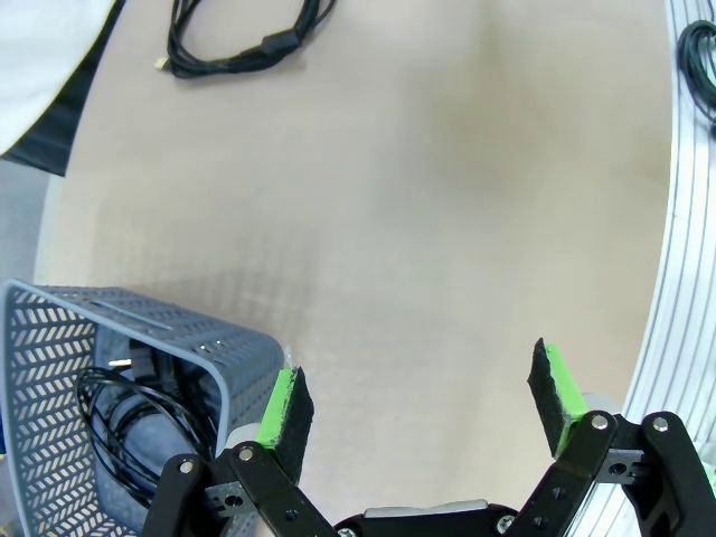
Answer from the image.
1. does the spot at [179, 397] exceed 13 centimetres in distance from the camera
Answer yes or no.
yes
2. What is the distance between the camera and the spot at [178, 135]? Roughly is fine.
34 centimetres
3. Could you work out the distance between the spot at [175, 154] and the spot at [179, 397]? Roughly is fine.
22 centimetres
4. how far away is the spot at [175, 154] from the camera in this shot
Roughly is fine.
34 centimetres
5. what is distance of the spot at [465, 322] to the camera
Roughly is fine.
31 centimetres
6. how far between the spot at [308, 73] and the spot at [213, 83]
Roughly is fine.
9 centimetres
